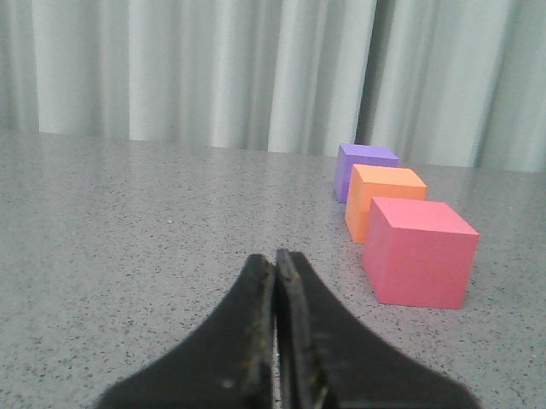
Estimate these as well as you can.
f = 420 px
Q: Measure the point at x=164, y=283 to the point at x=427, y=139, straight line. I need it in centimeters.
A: Just about 58.6 centimeters.
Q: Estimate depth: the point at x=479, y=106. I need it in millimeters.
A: Looks like 695 millimeters.
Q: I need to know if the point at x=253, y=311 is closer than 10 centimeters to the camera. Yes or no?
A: Yes.
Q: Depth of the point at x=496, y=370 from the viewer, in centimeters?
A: 24.7 centimeters or so.
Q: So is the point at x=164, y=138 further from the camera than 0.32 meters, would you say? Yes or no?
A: Yes.
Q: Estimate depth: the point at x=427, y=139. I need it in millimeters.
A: I'd estimate 745 millimeters.
